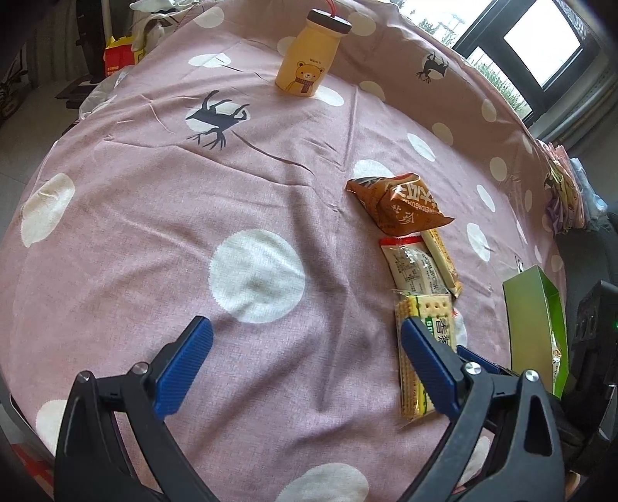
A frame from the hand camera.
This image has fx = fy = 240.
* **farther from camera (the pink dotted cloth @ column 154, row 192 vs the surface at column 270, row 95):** surface at column 270, row 95
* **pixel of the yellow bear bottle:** column 305, row 58
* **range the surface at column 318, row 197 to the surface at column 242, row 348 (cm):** 13.9
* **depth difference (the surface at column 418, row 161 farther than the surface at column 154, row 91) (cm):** 14.4
